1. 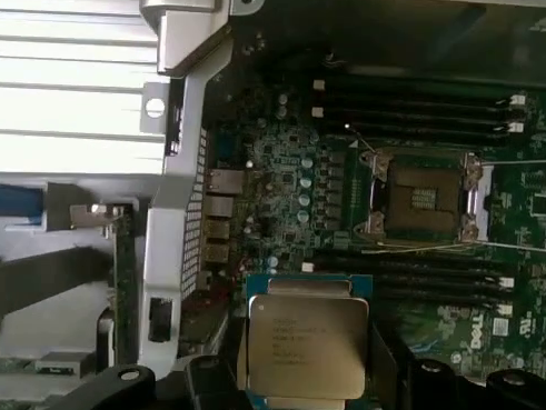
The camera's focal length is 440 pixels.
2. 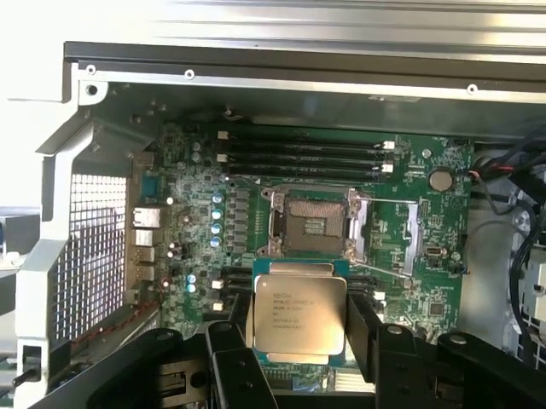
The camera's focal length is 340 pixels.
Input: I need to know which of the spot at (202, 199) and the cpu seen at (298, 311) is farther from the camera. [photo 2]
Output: spot at (202, 199)
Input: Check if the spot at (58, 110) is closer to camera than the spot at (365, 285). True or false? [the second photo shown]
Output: True
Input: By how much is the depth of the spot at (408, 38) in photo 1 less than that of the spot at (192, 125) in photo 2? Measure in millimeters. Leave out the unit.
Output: 60
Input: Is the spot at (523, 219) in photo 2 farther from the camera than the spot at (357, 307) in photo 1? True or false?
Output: True
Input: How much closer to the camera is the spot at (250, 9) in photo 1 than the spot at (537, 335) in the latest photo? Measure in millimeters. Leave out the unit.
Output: 99
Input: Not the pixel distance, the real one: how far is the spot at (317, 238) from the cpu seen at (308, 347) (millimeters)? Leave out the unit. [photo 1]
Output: 208
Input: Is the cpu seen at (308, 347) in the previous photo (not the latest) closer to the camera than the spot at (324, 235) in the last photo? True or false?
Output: True
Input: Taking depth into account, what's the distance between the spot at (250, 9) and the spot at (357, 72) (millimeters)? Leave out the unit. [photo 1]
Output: 163
